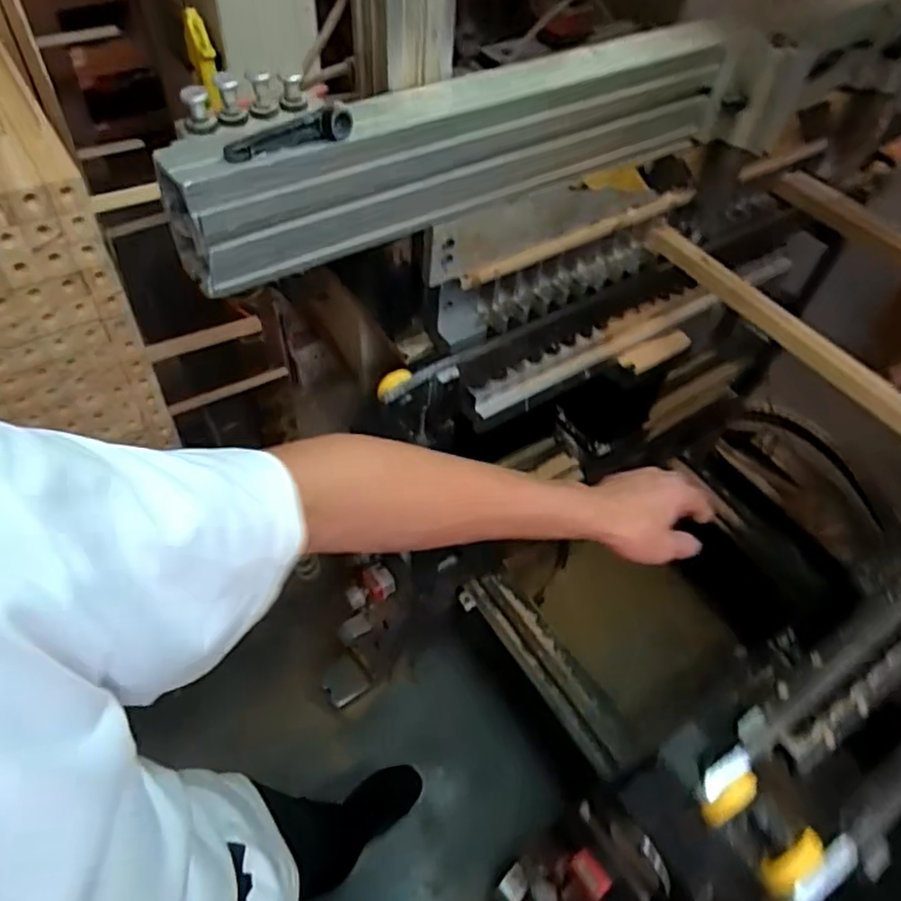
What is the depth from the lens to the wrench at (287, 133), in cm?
48.1
